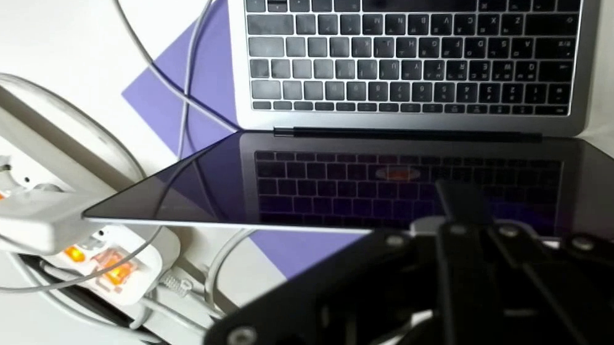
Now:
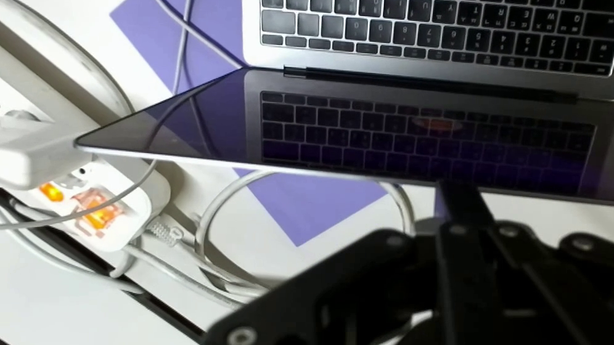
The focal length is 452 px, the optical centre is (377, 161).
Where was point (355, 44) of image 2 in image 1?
[335, 103]
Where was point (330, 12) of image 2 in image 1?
[311, 77]
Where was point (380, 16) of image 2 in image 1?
[354, 78]
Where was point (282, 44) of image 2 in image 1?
[271, 108]
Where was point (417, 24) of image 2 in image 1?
[388, 82]
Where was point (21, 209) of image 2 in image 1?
[50, 270]
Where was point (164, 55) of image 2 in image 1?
[170, 126]
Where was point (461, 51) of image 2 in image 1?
[430, 103]
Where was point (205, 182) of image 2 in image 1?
[211, 235]
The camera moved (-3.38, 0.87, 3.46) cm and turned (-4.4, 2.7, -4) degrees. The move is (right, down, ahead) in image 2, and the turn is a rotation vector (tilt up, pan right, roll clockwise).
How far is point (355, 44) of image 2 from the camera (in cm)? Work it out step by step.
In image 1: (335, 103)
Lens distortion: small
Corrected for the turn = (335, 103) rotated by (4.4, -2.7, 4) degrees = (318, 63)
Parallax in x = 318 − 355 = -37 px
Pixels from centre = 318 − 377 = -59 px
Depth = (focal length × move right − pixels from centre × move ahead) / parallax = (452 × (-3.38) − (-59) × 3.46) / (-37) = (-1527.76 − (-204.14)) / (-37) = -1323.62 / (-37) = 35.8 cm
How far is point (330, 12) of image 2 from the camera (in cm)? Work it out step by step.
In image 1: (311, 77)
Lens distortion: small
Corrected for the turn = (311, 77) rotated by (4.4, -2.7, 4) degrees = (295, 34)
Parallax in x = 295 − 330 = -35 px
Pixels from centre = 295 − 377 = -82 px
Depth = (focal length × move right − pixels from centre × move ahead) / parallax = (452 × (-3.38) − (-82) × 3.46) / (-35) = (-1527.76 − (-283.72)) / (-35) = -1244.04 / (-35) = 35.5 cm
